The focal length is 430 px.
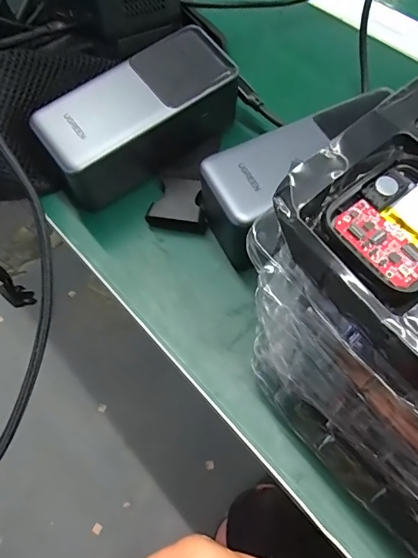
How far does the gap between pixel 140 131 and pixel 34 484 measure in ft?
2.731

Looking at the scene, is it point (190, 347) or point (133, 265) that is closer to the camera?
point (190, 347)

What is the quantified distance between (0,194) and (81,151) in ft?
0.257

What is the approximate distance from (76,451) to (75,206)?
74.4 centimetres

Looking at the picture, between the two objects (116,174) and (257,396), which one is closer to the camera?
(257,396)

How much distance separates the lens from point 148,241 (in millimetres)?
283

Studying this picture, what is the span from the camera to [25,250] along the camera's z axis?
1.065 metres

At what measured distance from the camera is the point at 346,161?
0.141 m

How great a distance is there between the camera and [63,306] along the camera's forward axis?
1.042 m

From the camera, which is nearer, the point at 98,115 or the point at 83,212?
the point at 98,115

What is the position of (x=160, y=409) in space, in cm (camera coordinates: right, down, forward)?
(-10.6, 28.6, 93.7)

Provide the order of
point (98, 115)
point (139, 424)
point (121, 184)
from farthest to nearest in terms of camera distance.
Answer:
point (139, 424), point (121, 184), point (98, 115)

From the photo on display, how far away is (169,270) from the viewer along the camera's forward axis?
0.272 metres

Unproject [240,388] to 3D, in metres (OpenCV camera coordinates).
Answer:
(0.018, 0.060, 0.235)

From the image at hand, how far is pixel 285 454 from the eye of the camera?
0.218 metres

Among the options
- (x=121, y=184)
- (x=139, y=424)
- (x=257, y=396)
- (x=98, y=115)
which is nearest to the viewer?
(x=257, y=396)

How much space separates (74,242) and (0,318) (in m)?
0.814

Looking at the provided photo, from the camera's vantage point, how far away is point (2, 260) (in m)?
1.039

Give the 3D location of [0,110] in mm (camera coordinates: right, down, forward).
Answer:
(-130, -105, 266)

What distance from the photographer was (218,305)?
0.834ft

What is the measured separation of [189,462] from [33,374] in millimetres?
786

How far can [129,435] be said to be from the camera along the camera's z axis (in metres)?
0.918

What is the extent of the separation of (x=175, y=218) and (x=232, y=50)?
0.179 meters
